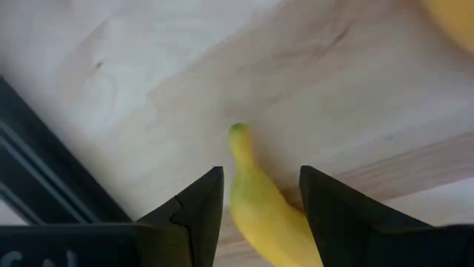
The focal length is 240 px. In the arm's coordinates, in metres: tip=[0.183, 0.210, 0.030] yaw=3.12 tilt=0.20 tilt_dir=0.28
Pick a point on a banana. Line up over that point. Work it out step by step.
Banana: at (261, 202)
Going straight down, the gripper lands at: (269, 139)
Error right in the image ≈ -0.001 m
Error up in the image ≈ -0.026 m
Image right, in the arm's axes = (cos(yaw), sin(yaw)) = (cos(3.12), sin(3.12)) = (-1.000, 0.022)
Image up, in the arm's axes = (-sin(yaw), cos(yaw)) = (-0.022, -1.000)
Move = error right × image right + error up × image up = -0.001 × (-1.000, 0.022) + (-0.026) × (-0.022, -1.000) = (0.002, 0.026) m
New position = tip + move = (0.183, 0.210) + (0.002, 0.026) = (0.185, 0.236) m
Distance to move = √(0.002² + 0.026²) = 0.026 m
Lined up to begin with (within 0.02 m)? 0.026 ≥ 0.02, so no
